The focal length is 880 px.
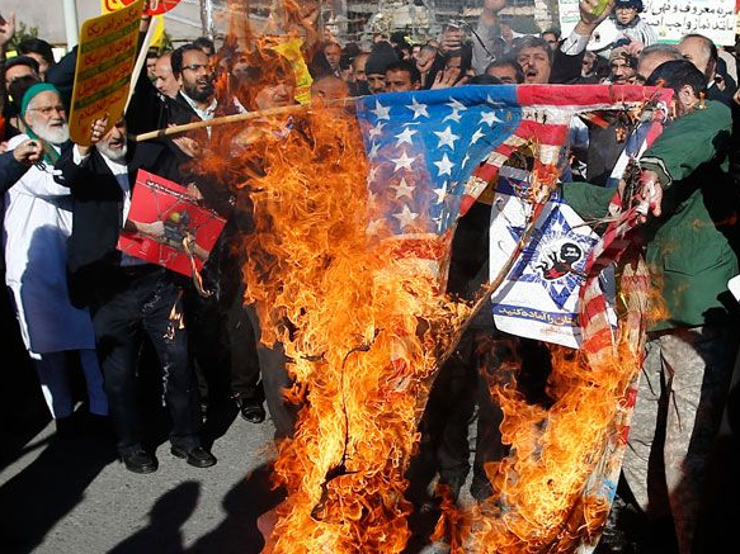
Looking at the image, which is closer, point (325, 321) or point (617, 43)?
point (325, 321)

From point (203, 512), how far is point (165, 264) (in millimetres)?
1386

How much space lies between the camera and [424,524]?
462cm

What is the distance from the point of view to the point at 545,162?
4105 millimetres

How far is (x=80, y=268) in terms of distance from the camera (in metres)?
5.18

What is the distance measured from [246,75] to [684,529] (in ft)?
10.7

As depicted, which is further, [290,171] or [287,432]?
[287,432]

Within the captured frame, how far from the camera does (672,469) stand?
152 inches

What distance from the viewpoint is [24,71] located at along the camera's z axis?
23.4 feet

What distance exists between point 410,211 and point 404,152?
0.27 meters

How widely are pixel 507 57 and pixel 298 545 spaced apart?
16.0 ft

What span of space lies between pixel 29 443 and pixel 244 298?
1.65 metres

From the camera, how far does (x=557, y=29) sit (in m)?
16.1

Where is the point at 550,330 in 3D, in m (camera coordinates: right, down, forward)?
(0.87, 0.26, 4.18)

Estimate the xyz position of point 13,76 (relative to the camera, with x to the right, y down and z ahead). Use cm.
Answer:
(-280, -158, 710)

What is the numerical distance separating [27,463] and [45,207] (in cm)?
160

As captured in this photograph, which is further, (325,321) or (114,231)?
(114,231)

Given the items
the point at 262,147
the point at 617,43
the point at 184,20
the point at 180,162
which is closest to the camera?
the point at 262,147

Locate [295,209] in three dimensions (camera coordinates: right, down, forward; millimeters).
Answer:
(-331, -301, 3941)

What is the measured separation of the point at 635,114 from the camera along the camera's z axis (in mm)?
4052

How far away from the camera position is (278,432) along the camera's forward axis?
17.5 ft

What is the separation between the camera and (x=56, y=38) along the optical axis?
2194 cm

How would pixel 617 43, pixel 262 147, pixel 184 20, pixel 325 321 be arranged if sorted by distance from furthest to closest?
pixel 184 20 → pixel 617 43 → pixel 262 147 → pixel 325 321
